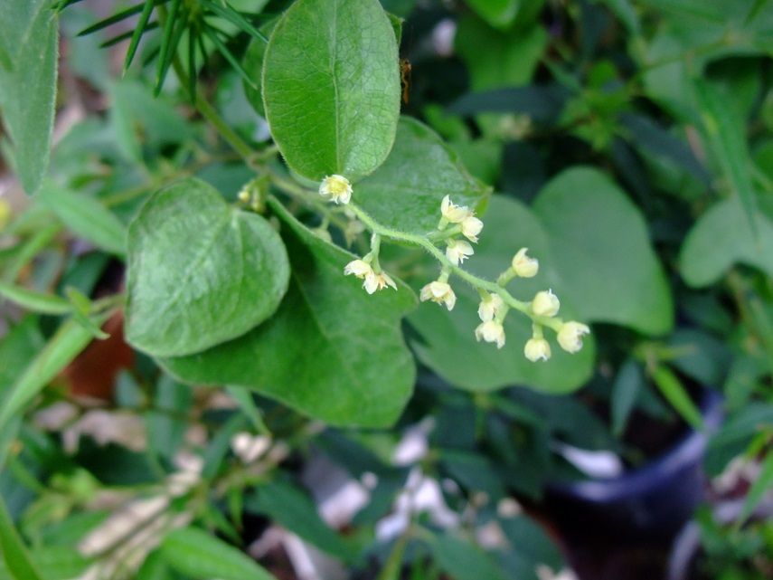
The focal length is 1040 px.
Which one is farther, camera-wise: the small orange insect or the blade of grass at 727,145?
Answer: The blade of grass.
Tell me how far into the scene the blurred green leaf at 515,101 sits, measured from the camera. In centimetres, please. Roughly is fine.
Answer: 23 centimeters.
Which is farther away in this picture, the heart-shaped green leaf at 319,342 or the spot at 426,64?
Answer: The spot at 426,64.
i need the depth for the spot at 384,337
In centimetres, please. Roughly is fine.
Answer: 17 centimeters.
